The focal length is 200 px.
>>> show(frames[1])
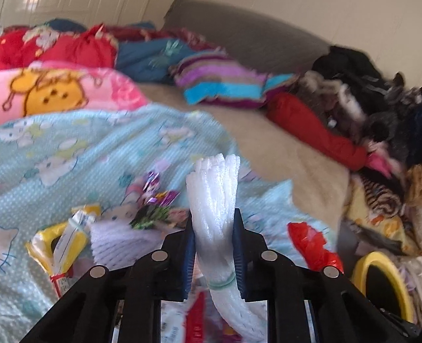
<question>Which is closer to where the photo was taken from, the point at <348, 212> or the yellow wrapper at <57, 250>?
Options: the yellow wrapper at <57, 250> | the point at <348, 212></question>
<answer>the yellow wrapper at <57, 250></answer>
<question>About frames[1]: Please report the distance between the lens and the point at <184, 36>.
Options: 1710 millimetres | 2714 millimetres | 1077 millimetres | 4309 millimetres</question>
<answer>1077 millimetres</answer>
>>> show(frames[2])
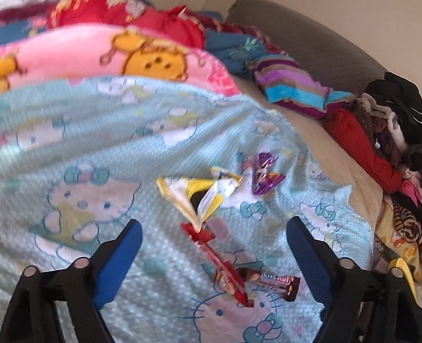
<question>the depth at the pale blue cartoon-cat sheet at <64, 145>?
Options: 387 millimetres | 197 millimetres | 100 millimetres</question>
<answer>197 millimetres</answer>
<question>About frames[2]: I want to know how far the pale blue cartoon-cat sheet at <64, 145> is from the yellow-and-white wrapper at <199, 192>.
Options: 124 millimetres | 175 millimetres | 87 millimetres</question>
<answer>175 millimetres</answer>
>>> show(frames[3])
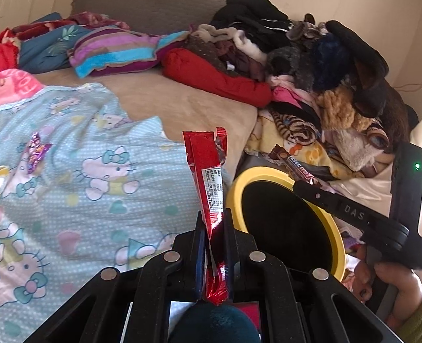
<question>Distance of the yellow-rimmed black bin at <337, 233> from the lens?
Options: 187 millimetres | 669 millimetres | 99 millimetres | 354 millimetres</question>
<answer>354 millimetres</answer>
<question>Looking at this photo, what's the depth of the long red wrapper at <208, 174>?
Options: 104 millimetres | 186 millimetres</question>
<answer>104 millimetres</answer>
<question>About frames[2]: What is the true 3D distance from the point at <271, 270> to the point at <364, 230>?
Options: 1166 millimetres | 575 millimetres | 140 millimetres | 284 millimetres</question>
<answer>284 millimetres</answer>
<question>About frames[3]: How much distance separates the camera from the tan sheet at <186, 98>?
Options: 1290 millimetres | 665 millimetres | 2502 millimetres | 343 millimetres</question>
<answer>665 millimetres</answer>
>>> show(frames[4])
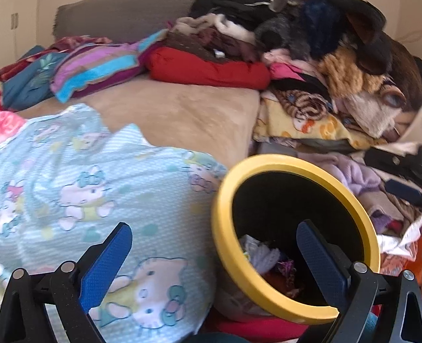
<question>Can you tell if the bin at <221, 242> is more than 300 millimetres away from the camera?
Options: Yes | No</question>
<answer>No</answer>
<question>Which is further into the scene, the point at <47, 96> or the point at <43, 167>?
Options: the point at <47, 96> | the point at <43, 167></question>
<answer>the point at <47, 96></answer>
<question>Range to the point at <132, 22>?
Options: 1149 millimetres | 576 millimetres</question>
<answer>1149 millimetres</answer>
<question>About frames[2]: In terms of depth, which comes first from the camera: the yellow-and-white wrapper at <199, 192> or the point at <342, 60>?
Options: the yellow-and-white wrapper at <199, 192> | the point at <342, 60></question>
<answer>the yellow-and-white wrapper at <199, 192></answer>
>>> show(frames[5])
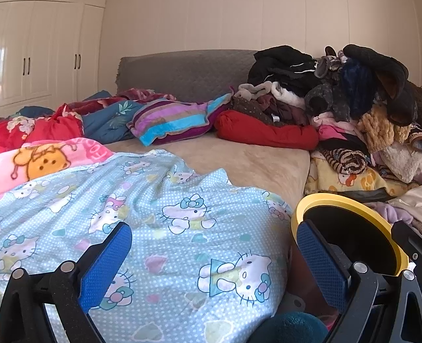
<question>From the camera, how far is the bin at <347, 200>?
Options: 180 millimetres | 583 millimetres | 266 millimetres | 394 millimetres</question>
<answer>394 millimetres</answer>
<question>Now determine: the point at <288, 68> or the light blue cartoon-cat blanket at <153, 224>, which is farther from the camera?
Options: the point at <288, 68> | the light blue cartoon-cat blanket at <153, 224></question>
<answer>the point at <288, 68></answer>
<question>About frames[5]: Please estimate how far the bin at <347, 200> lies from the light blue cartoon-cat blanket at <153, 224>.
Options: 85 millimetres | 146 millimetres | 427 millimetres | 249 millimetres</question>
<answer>427 millimetres</answer>
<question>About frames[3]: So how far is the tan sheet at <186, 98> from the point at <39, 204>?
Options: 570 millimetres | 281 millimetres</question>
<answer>570 millimetres</answer>
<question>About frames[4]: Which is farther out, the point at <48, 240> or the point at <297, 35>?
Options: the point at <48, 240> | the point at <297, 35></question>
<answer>the point at <297, 35></answer>
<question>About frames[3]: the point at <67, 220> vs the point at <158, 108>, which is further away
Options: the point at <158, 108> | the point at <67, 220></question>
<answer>the point at <158, 108></answer>
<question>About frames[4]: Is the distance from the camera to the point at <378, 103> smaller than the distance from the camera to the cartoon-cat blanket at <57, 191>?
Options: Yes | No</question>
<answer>No</answer>
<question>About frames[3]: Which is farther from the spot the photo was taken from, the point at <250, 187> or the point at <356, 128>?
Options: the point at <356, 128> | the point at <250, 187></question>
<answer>the point at <356, 128></answer>
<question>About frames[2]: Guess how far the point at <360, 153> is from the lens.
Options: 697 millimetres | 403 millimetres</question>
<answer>697 millimetres</answer>
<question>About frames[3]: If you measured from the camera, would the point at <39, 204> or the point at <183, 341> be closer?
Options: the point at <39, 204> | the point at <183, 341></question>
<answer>the point at <183, 341></answer>
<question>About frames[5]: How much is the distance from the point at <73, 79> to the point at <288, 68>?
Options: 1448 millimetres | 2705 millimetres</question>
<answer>2705 millimetres</answer>
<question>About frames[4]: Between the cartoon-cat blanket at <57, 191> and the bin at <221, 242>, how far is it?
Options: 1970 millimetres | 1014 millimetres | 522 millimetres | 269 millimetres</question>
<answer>269 millimetres</answer>
